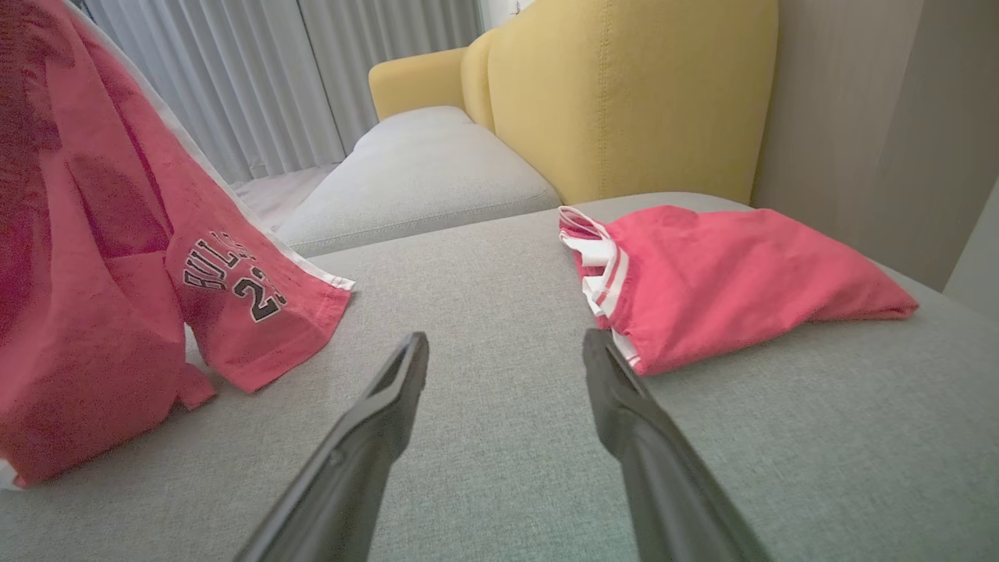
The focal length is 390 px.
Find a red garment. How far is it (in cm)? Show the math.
Position in the image: (705, 282)
Edges: (583, 291), (901, 288)
Apparent span = sqrt((901 - 583)^2 + (291 - 288)^2) = 318 px
Real span: about 20.9 cm
Depth = focal length * real span / apparent span = 390 * 20.9 / 318 = 25.6 cm
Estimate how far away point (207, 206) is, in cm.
24.8
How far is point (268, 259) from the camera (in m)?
0.283
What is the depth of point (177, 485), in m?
0.206
